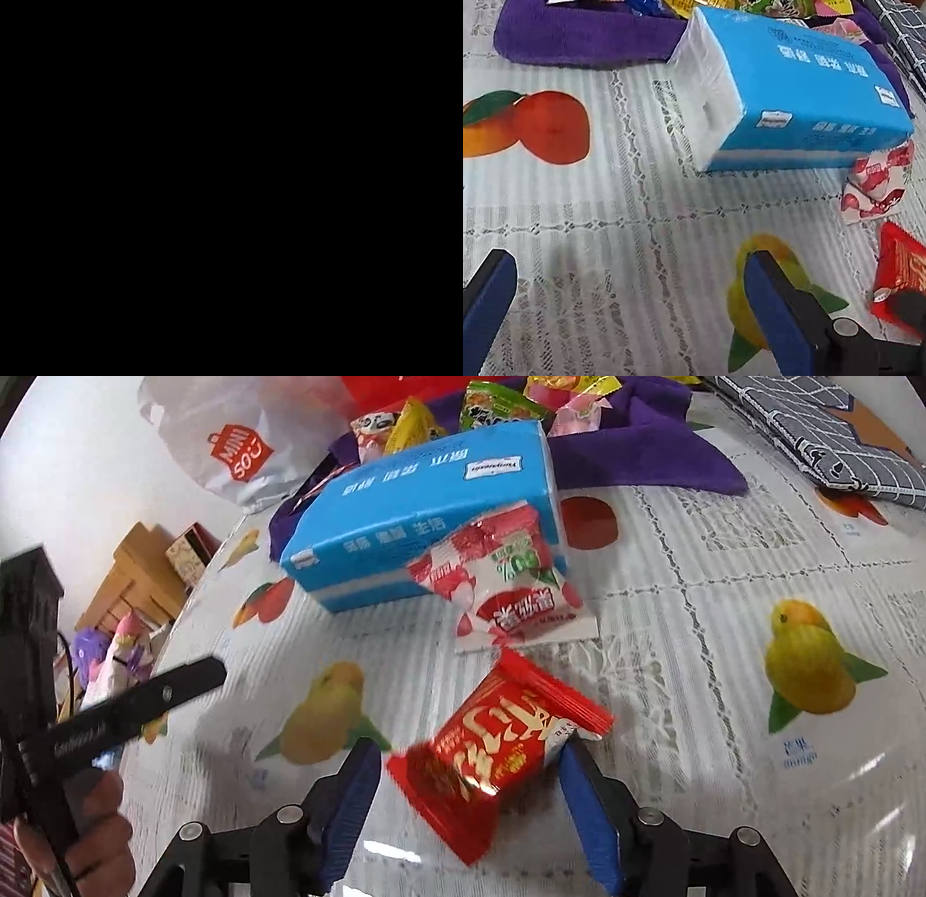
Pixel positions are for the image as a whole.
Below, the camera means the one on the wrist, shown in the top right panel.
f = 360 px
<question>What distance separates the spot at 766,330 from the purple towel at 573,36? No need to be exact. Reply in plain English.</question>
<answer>The spot at 766,330 and the purple towel at 573,36 are 18 cm apart.</answer>
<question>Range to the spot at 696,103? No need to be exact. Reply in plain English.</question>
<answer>The distance from the camera to the spot at 696,103 is 20 cm.</answer>
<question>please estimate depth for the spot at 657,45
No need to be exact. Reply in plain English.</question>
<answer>The depth of the spot at 657,45 is 21 cm.</answer>
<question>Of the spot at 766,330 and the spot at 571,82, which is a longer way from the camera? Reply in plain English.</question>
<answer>Of the spot at 766,330 and the spot at 571,82, the one with the larger depth is the spot at 571,82.</answer>
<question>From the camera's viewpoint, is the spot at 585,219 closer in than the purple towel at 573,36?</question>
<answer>Yep.</answer>
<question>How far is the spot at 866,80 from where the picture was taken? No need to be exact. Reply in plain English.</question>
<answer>The distance from the camera to the spot at 866,80 is 21 cm.</answer>
